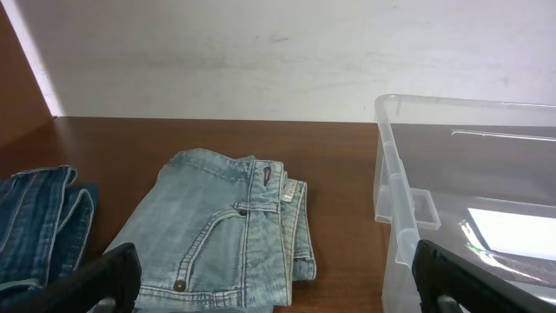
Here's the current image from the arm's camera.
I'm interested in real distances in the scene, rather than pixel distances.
how far is it the spot at (x=153, y=294) to the spot at (x=37, y=74)
Answer:
65.0 centimeters
how far is it the spot at (x=272, y=51) to the spot at (x=436, y=236)
Answer:
43.3 centimeters
how far is it the spot at (x=23, y=70) to the spot at (x=205, y=109)
Answer:
38.1 centimeters
How far from the camera would you say the spot at (x=37, y=74) is?
Answer:
61.3 centimeters
I want to know how far the spot at (x=126, y=43) is from the camera.
Answer:
57.8 centimeters
Determine whether the spot at (x=23, y=70) or the spot at (x=436, y=236) is closer to the camera.
Answer:
the spot at (x=436, y=236)
Does the camera see the spot at (x=272, y=51) at a greater distance than the spot at (x=153, y=294)?
Answer:
yes
What distance is the spot at (x=205, y=109) from the camera at?
Answer:
63.8 centimeters
